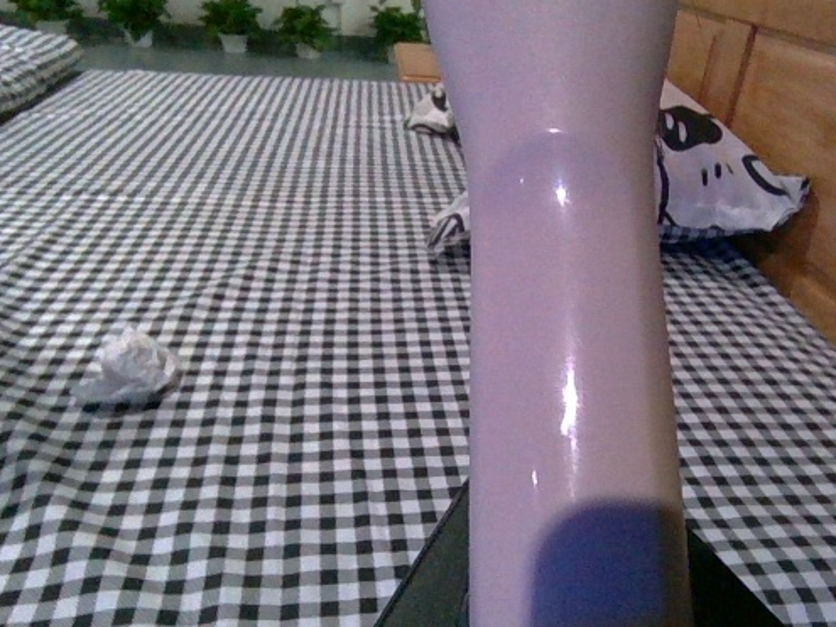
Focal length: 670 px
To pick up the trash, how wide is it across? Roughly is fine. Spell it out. five centimetres
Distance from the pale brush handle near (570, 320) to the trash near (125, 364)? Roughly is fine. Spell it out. fifty-one centimetres
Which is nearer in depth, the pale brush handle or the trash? the pale brush handle
